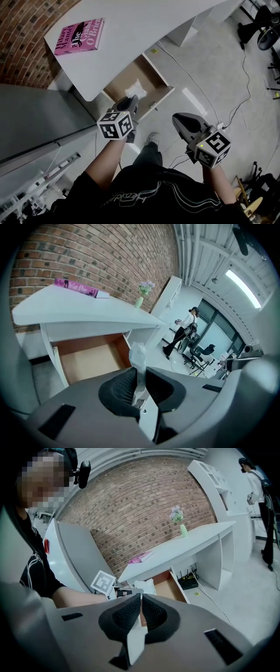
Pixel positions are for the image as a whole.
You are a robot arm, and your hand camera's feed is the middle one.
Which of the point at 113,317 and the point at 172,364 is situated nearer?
the point at 113,317

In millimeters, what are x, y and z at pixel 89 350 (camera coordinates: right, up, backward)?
(-251, -72, -276)

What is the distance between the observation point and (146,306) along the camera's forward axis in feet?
5.151

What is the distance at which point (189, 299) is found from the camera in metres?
2.268

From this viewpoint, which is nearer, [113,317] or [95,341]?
[113,317]

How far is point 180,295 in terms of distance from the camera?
2.416 metres

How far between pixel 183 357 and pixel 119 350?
9.624 ft

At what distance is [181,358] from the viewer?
228.6 centimetres

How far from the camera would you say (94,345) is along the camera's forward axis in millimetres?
289

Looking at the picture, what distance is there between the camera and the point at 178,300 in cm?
247.3

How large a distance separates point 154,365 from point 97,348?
4.206 ft

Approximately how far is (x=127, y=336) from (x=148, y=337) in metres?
0.558

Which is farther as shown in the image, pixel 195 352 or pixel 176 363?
pixel 195 352

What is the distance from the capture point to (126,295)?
88.7 centimetres

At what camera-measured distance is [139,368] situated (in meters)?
0.095

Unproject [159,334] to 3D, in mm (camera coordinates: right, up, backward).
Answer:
(545, 19, -1810)

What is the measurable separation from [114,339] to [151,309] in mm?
1768
